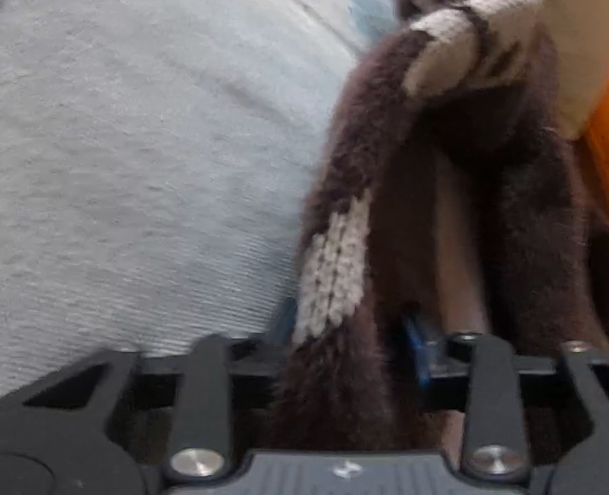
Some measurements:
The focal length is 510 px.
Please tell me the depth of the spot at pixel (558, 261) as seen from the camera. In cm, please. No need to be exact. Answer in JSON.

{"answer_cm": 27}

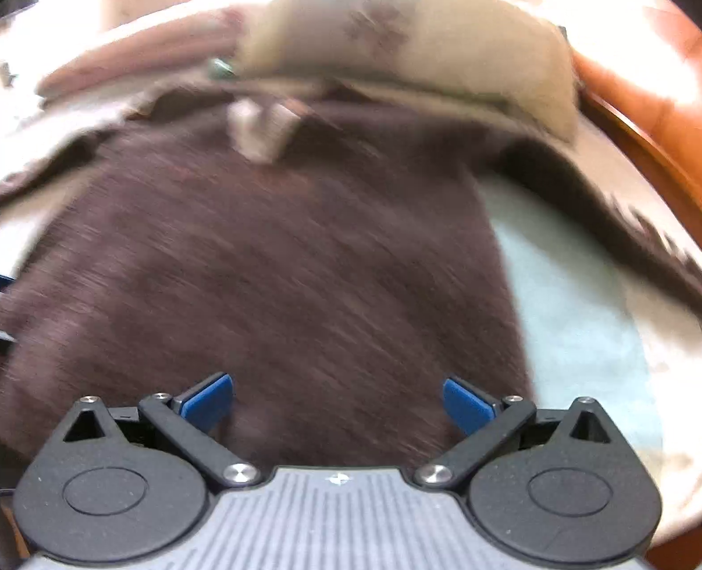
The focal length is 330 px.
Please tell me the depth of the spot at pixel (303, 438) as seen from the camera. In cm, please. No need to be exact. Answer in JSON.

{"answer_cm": 14}

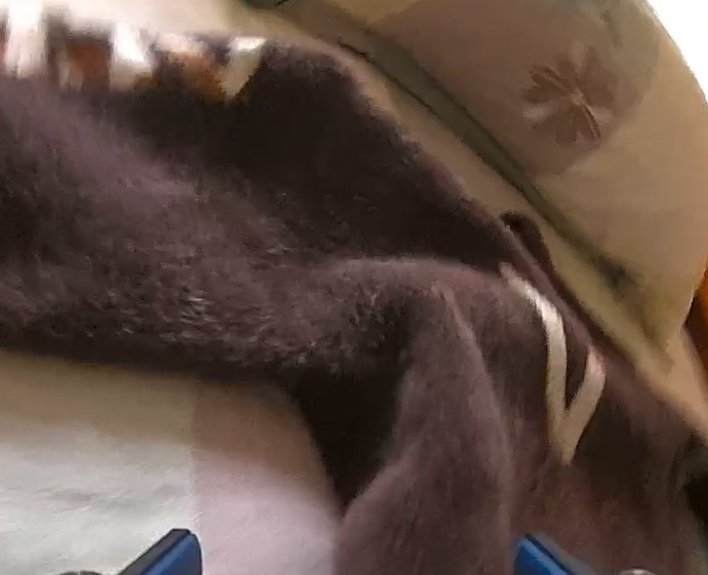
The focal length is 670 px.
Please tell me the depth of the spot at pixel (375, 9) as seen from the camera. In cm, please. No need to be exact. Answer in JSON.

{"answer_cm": 52}

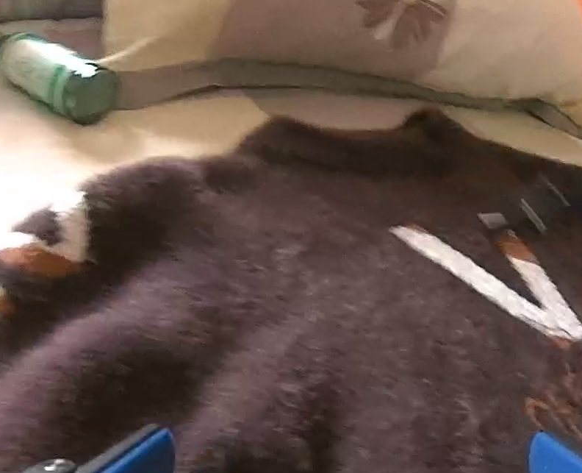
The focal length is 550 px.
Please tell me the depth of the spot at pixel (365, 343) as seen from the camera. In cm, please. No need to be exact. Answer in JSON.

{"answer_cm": 26}

